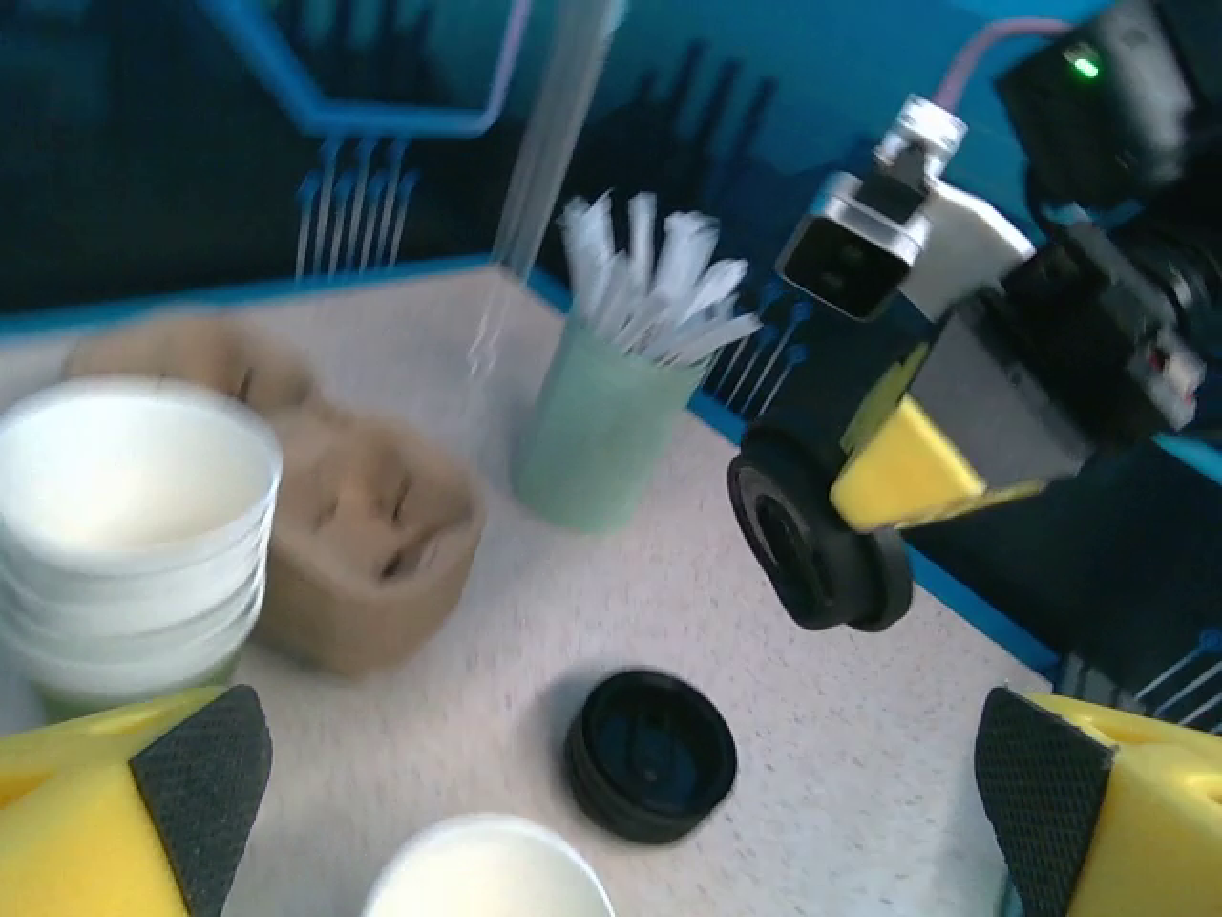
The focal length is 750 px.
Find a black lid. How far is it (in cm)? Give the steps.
Position in the image: (818, 553)
Edges: (748, 432), (879, 630)
Apparent size = √((879 − 748)² + (630 − 432)²) = 237 px
Actual size ≈ 8.1 cm
Depth = focal length × actual size ÷ apparent size = 750 × 8.1 ÷ 237 = 25.6 cm
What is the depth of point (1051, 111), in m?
0.264
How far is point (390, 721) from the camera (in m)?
0.400
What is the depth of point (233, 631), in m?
0.285
